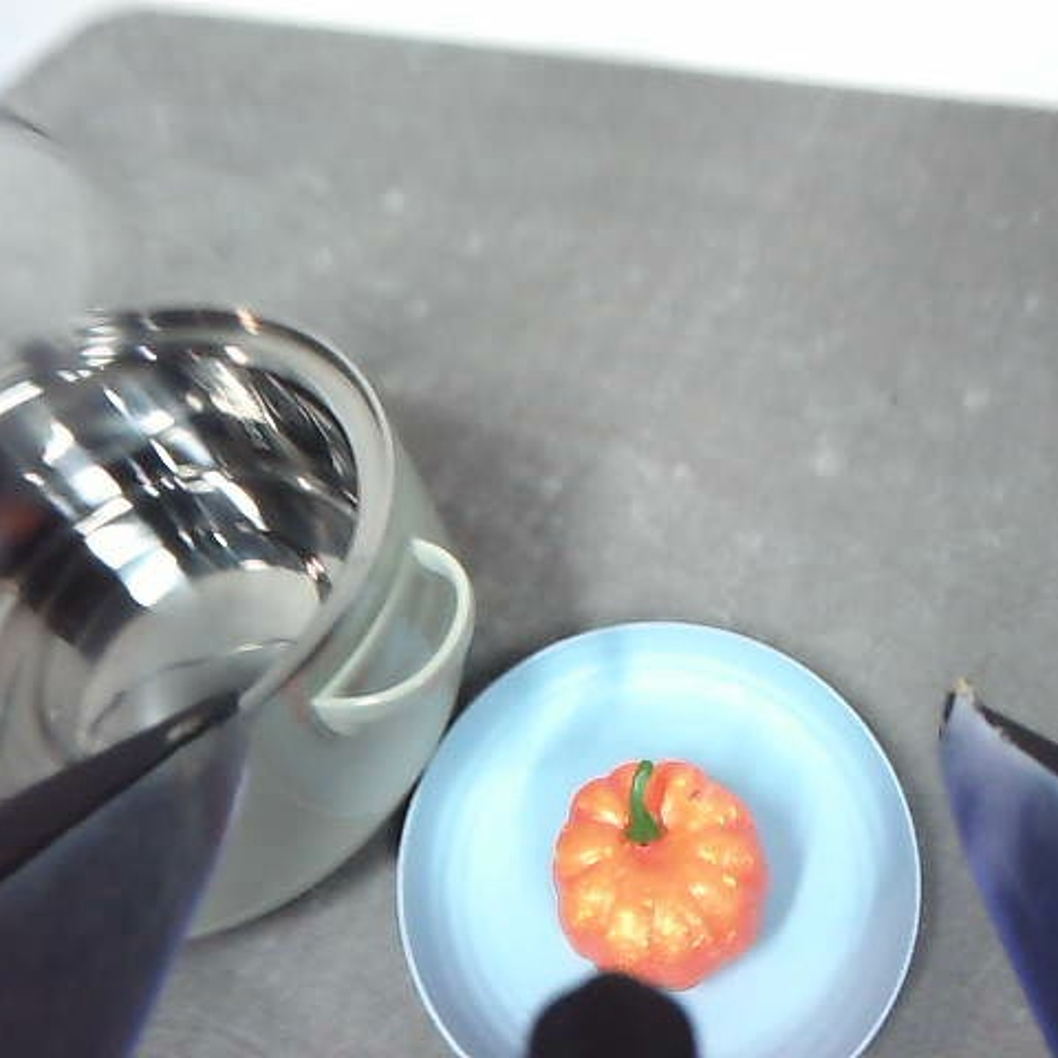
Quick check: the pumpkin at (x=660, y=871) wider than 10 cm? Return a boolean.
False
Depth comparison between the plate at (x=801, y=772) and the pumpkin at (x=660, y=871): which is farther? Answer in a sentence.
The more distant is the plate.
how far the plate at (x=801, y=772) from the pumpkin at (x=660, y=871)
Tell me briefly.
~9.5 cm
